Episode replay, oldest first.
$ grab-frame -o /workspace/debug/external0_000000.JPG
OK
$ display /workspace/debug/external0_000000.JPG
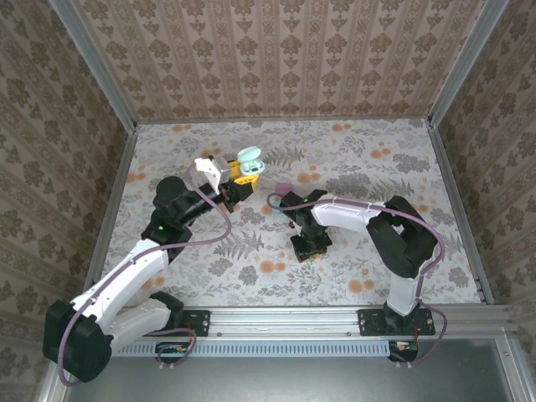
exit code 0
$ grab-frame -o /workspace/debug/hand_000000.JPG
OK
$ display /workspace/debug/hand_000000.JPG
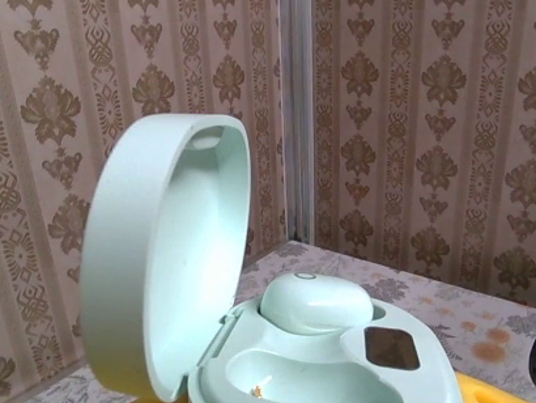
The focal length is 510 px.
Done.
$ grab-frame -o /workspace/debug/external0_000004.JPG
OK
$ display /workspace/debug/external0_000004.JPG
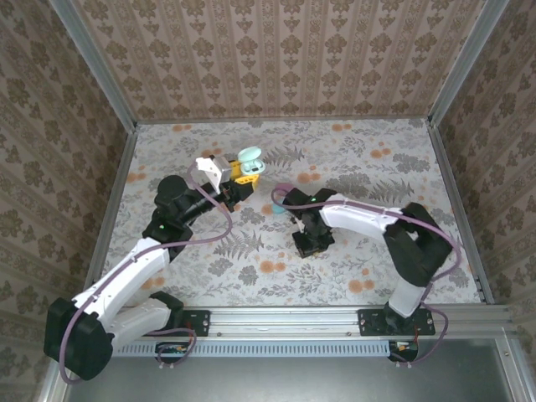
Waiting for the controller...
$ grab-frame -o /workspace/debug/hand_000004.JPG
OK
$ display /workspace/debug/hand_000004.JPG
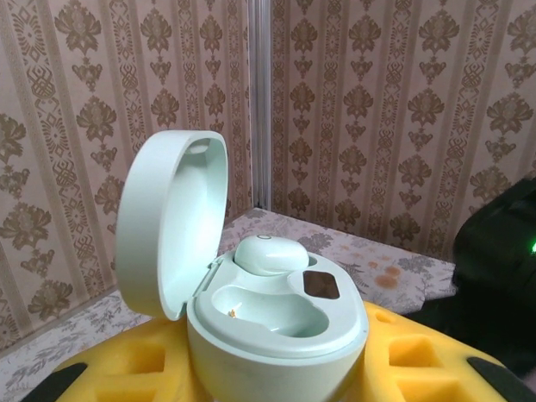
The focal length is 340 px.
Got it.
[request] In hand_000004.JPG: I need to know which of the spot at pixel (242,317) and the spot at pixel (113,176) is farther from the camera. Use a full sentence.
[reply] As for the spot at pixel (242,317) and the spot at pixel (113,176), the farther away is the spot at pixel (113,176).
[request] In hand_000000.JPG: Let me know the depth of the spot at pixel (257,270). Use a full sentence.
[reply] From the lens, the spot at pixel (257,270) is about 82.8 cm away.
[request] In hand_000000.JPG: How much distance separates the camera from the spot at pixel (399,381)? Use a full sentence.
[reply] The z-distance from the camera to the spot at pixel (399,381) is 6.9 cm.
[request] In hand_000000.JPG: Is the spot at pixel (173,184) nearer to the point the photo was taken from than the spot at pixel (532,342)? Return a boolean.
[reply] true
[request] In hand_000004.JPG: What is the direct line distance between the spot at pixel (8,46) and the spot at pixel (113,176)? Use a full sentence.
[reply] The Euclidean distance from the spot at pixel (8,46) to the spot at pixel (113,176) measures 23.7 cm.
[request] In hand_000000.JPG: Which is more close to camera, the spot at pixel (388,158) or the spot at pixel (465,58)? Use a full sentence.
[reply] Of the spot at pixel (388,158) and the spot at pixel (465,58), the camera is closer to the spot at pixel (465,58).
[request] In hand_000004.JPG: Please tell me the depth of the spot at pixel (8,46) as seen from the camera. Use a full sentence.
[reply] From where the picture was taken, the spot at pixel (8,46) is about 43.4 cm away.
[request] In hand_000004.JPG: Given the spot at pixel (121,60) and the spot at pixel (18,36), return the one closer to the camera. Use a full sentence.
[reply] Of the spot at pixel (121,60) and the spot at pixel (18,36), the shallower in depth is the spot at pixel (18,36).
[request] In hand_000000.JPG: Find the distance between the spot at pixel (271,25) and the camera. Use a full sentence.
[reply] Looking through the camera, the spot at pixel (271,25) is about 83.6 cm away.
